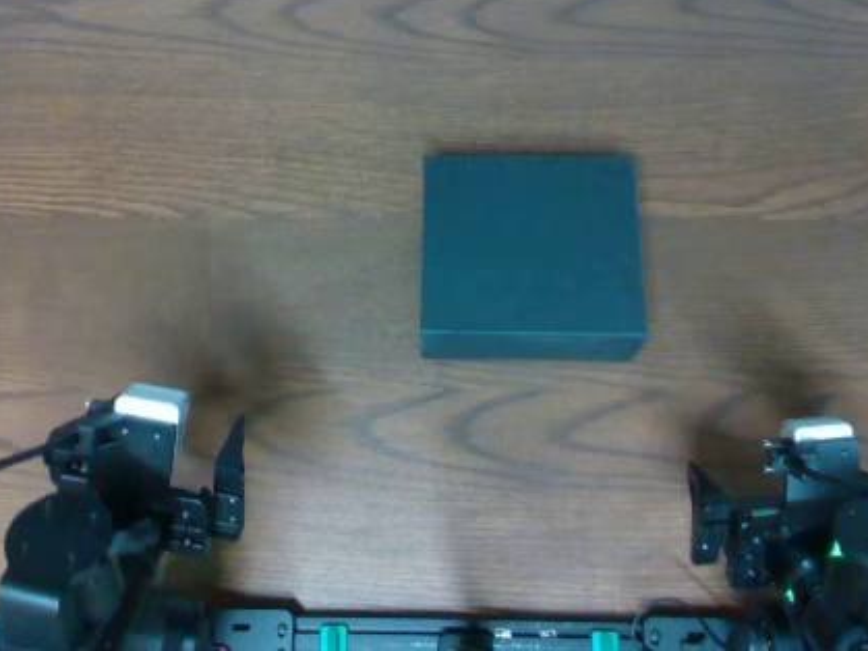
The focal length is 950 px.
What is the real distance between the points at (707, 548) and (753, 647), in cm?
7.5
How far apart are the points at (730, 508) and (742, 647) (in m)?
0.110
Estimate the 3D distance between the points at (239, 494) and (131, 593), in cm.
9.9
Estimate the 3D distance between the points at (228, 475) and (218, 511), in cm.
3.5
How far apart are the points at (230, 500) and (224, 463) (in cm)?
2.6
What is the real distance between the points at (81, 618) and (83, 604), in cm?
1.2
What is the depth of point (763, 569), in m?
0.690
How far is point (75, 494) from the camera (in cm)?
53.5
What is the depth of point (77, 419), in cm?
66.0
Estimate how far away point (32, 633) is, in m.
0.504
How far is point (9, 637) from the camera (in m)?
0.513
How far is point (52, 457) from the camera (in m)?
0.647
